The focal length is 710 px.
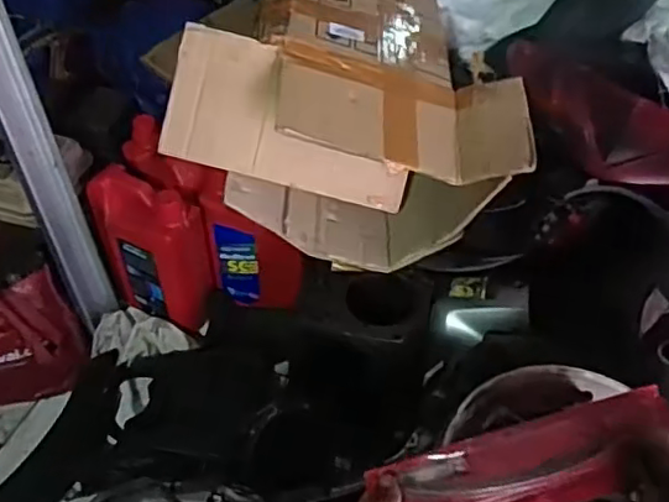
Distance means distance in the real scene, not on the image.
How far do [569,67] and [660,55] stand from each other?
4.99 inches

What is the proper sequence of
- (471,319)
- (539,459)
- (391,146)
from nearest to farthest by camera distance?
(539,459) → (391,146) → (471,319)

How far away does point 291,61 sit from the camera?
88.6cm

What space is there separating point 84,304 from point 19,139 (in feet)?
1.142

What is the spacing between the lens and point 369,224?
1003 millimetres

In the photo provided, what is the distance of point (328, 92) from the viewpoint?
862mm

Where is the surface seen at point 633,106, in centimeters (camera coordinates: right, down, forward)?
(43.7, -21.0, 104.0)

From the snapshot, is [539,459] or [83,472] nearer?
[539,459]

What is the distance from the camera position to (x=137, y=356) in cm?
134.2

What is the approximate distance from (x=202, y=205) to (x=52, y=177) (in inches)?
10.33

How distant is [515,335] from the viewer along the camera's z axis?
1.130 m

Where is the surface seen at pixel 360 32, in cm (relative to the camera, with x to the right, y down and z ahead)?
(3.6, -30.2, 98.6)

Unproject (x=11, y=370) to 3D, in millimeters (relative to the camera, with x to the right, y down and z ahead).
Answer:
(-588, 218, 1283)

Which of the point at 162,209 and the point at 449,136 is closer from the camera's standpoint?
the point at 449,136

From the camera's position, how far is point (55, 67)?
1604 mm

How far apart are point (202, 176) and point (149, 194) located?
0.348ft

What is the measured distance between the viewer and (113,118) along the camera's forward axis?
1455 millimetres

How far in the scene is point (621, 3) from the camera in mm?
1039

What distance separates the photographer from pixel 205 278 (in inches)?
54.69

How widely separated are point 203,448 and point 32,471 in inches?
11.58

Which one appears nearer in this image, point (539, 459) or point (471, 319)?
point (539, 459)

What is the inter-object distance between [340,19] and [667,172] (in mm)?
524

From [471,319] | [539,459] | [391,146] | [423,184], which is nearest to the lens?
[539,459]
